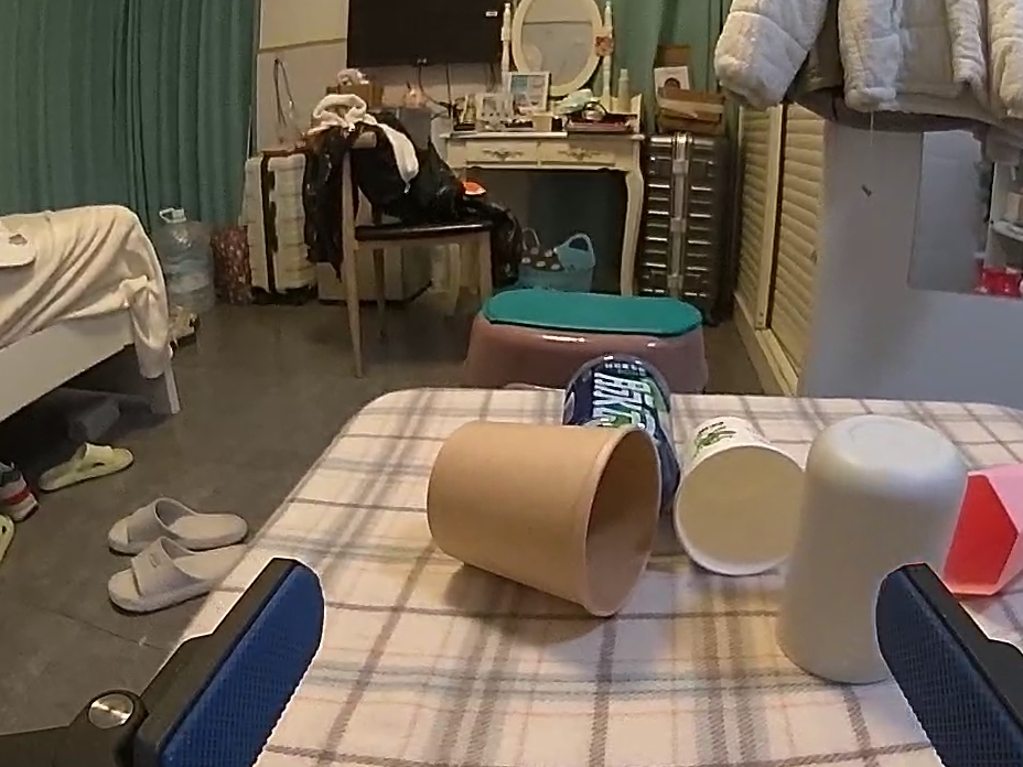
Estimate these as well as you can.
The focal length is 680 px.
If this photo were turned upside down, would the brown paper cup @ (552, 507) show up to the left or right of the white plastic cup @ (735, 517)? right
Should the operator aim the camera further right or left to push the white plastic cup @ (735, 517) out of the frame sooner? left
